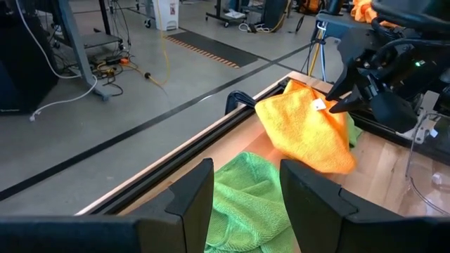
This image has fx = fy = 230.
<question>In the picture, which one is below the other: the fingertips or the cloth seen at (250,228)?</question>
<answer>the cloth seen at (250,228)</answer>
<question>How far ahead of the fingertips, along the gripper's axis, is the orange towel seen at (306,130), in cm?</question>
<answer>28.4</answer>
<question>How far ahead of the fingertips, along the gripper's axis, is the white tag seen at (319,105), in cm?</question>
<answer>30.8</answer>
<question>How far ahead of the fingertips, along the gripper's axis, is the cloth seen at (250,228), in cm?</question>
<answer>12.3</answer>
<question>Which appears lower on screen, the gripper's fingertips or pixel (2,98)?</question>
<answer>the gripper's fingertips</answer>
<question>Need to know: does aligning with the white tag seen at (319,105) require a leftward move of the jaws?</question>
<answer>nope</answer>
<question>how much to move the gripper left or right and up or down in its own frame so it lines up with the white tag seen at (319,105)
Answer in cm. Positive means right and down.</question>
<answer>(15.7, 4.7)</answer>
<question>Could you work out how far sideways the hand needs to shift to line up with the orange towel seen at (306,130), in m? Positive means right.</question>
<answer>0.131</answer>
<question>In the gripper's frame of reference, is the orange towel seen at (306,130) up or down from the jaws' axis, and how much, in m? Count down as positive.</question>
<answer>0.086</answer>
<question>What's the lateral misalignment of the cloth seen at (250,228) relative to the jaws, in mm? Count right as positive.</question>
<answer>18</answer>
